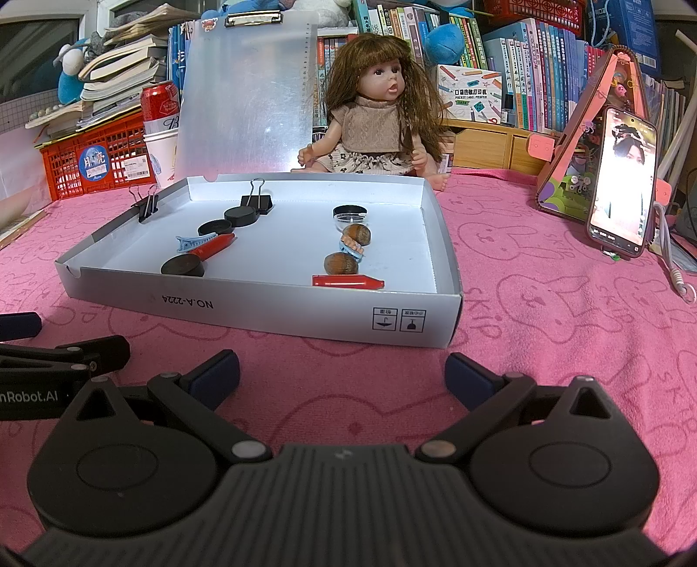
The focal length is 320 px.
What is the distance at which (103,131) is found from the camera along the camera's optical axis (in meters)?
0.46

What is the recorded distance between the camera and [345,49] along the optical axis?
1.208ft

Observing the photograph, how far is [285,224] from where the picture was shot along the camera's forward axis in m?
0.30

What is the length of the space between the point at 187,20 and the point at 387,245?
0.57 meters

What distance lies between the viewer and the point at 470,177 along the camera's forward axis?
48.2 cm

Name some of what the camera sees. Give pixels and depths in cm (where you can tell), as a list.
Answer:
- blue plastic hair clip (196, 242): 25.4 cm
- shallow white cardboard tray (270, 301): 16.5 cm
- black binder clip (146, 205): 29.7 cm
- black-lidded clear jar (351, 214)
- phone (623, 179)
- long-haired doll (375, 118): 41.9 cm

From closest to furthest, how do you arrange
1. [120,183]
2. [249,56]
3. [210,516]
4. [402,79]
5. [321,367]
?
[210,516], [321,367], [402,79], [249,56], [120,183]

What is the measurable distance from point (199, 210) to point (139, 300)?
188 mm

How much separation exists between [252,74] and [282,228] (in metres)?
0.33

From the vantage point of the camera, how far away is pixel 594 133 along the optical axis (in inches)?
10.84

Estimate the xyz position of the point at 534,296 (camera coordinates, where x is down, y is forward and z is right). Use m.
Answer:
(0.013, 0.209, 0.138)

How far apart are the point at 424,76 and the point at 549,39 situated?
30.6cm

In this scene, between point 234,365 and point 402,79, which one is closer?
point 234,365

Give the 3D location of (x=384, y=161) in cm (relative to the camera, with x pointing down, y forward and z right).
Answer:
(-17.1, 45.4, 5.7)

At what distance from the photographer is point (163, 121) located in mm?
411

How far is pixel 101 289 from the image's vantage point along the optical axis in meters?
0.19

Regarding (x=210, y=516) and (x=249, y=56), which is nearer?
(x=210, y=516)

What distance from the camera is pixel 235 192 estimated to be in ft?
1.20
